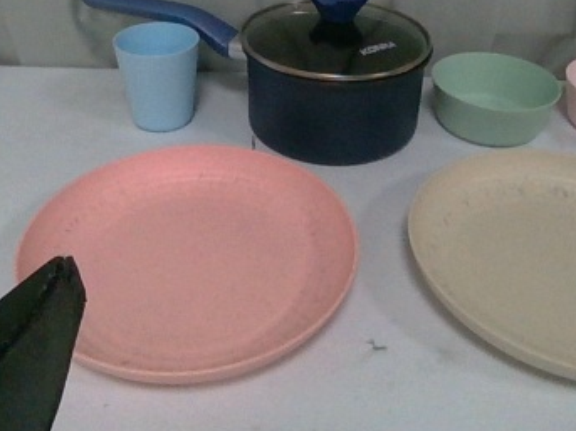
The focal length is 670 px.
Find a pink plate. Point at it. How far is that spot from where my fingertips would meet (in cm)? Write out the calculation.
Where the fingertips would meet: pixel (338, 263), depth ≈ 10.2 cm
Pink plate: pixel (215, 254), depth ≈ 48.1 cm
Forward = object depth - fingertip depth = 48.1 - 10.2 = 37.9 cm
Right of the fingertips ≈ -5.5 cm
Down from the fingertips ≈ 7.3 cm
Total distance = sqrt(forward^2 + right^2 + down^2) = sqrt(37.9^2 + (-5.5)^2 + 7.3^2) = 39.0 cm
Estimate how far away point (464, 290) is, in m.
0.439
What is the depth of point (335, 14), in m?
0.570
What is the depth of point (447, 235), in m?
0.484
